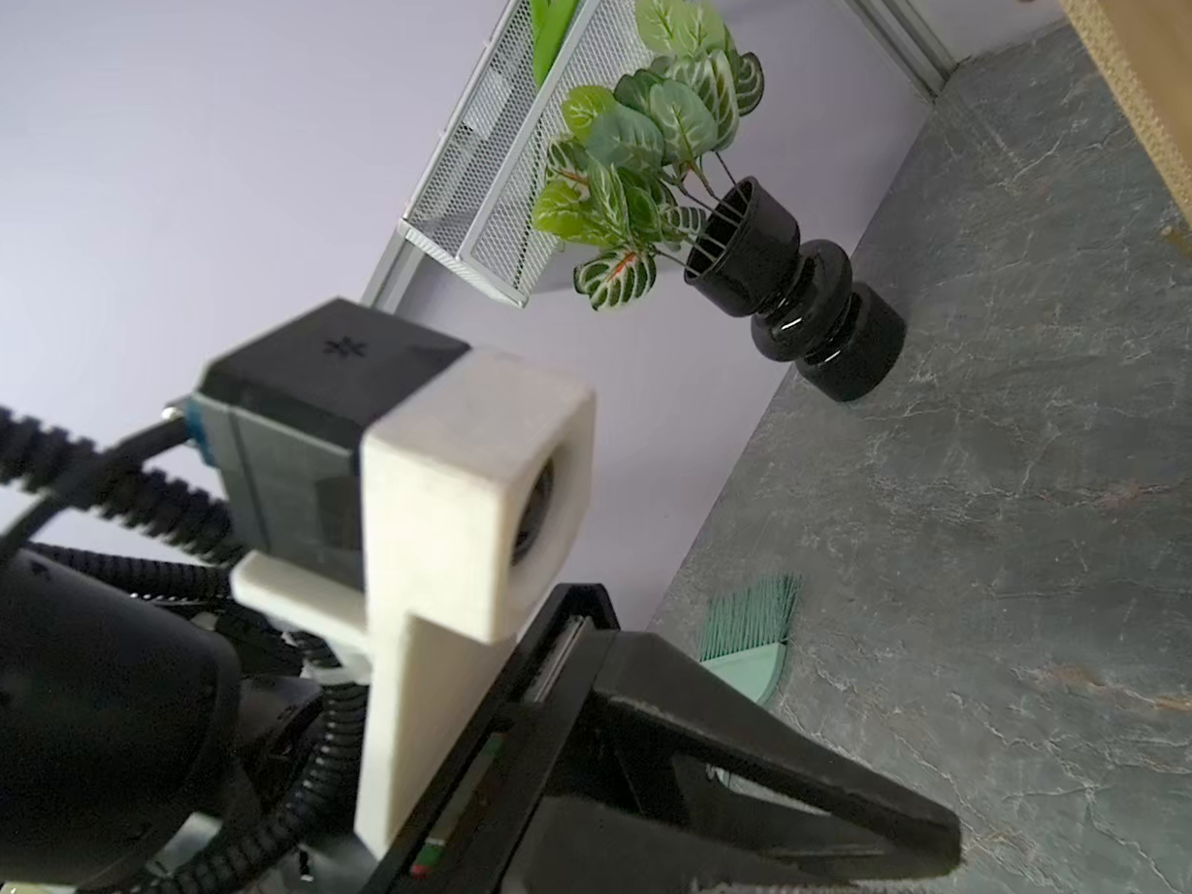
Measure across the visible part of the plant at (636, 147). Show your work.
True size: about 12.3 cm
Opposite edges: (562, 106), (716, 191)
Size in pixels = sqrt((716 - 562)^2 + (191 - 106)^2) = 176 px
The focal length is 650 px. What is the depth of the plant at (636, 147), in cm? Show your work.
Depth = focal length * true size / size in pixels = 650 * 12.3 / 176 = 45.4 cm
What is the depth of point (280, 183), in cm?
55.0
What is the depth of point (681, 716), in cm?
13.4
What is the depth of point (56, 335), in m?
0.525
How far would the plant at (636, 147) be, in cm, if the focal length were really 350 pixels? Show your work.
Depth = focal length * true size / size in pixels = 350 * 12.3 / 176 = 24.5 cm
